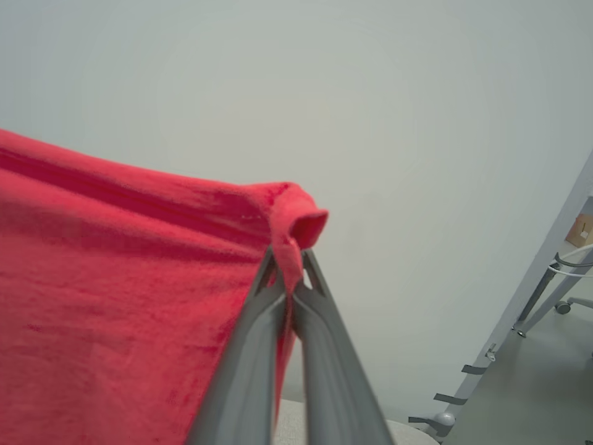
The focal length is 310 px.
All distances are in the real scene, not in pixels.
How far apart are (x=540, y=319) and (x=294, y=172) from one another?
1.865 metres

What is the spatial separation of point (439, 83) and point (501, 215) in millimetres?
204

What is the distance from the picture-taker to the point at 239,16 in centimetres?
39.2

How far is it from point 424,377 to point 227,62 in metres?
0.637

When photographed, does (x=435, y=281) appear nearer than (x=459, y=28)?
No

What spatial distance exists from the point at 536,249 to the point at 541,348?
1392 millimetres

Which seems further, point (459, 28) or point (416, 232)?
point (416, 232)

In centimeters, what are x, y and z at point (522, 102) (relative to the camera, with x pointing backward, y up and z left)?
(-38.0, 14.7, -27.6)

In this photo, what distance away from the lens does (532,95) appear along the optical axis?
375 millimetres

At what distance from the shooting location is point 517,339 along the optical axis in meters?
1.485

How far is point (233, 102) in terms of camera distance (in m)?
0.435

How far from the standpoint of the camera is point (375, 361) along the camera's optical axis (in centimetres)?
57.9

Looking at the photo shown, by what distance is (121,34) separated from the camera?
0.421 meters

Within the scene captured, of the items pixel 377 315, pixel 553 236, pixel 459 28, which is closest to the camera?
pixel 459 28

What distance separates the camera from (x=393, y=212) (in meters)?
0.461

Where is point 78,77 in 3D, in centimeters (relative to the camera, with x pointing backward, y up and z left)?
(-45.3, 23.1, 34.8)

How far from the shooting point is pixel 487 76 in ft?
1.231
